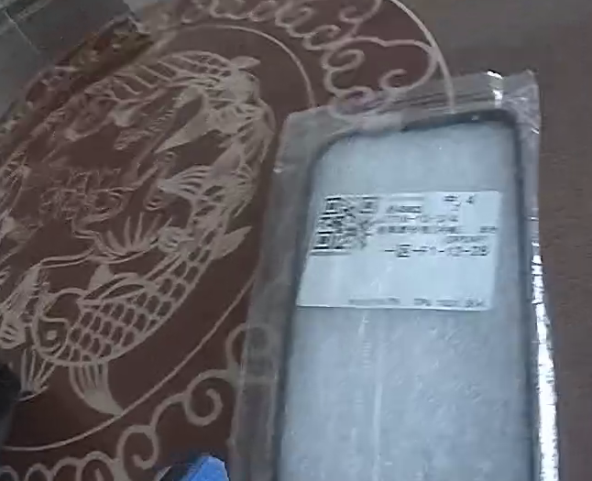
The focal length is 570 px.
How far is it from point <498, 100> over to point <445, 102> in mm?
Approx. 19mm.
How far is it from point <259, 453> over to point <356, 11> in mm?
Approx. 201mm.
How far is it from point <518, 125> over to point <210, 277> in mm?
Approx. 118mm.
